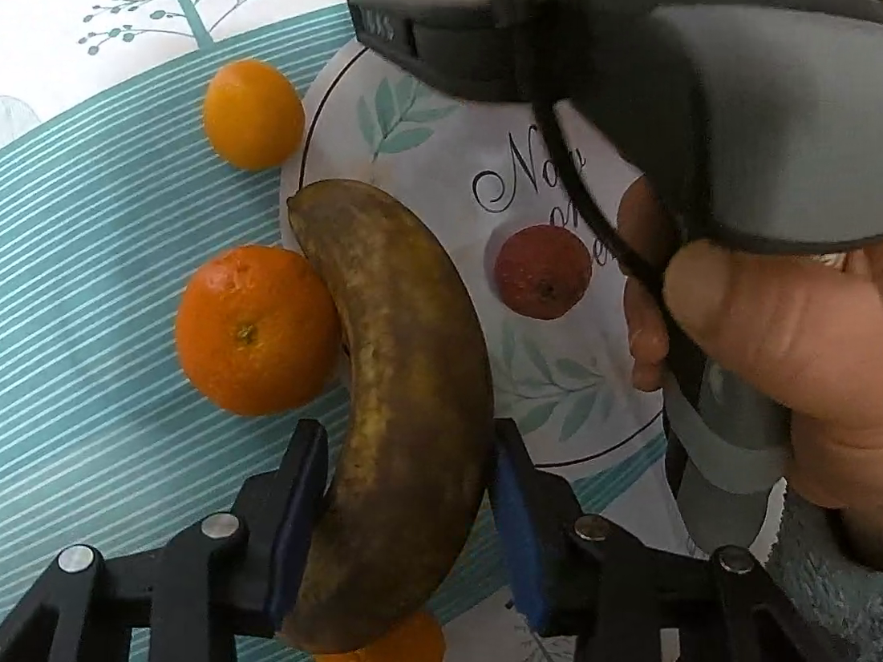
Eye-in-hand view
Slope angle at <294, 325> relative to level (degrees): 14
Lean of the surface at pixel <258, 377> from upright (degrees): 61
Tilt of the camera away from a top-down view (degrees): 21
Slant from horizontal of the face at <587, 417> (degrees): 0
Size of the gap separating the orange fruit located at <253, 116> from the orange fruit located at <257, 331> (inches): 1.2
